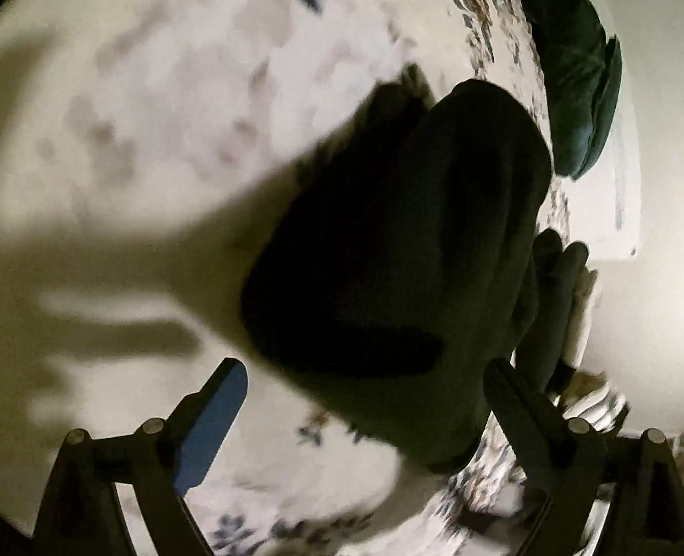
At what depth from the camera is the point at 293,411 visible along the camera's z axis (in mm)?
152

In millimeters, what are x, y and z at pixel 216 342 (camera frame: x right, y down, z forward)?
(-52, 27, 122)

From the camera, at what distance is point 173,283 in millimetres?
107

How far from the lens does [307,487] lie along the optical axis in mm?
165

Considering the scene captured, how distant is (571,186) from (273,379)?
5.667ft

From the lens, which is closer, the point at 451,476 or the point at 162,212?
the point at 162,212

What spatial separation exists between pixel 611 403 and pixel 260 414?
2243 mm

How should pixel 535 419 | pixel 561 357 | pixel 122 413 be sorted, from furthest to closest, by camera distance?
1. pixel 561 357
2. pixel 122 413
3. pixel 535 419

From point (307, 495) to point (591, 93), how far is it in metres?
1.257

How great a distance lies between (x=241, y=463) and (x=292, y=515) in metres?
0.070

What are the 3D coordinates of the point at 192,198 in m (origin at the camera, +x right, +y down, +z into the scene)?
(-0.057, -0.030, 0.106)

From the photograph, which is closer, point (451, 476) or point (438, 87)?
point (438, 87)

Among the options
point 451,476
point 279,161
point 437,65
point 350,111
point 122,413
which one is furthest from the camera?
point 451,476

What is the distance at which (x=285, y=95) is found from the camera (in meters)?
0.126

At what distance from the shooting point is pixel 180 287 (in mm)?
109

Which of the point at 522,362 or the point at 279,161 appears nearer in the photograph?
the point at 279,161

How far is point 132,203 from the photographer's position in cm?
9.1

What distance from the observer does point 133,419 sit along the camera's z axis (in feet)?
0.312

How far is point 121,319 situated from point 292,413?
9.7 centimetres

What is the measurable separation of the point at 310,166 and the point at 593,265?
197.6 cm

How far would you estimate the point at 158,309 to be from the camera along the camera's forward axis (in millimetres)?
103

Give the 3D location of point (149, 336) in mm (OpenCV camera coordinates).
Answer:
(-73, 22, 101)

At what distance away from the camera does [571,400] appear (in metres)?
1.558
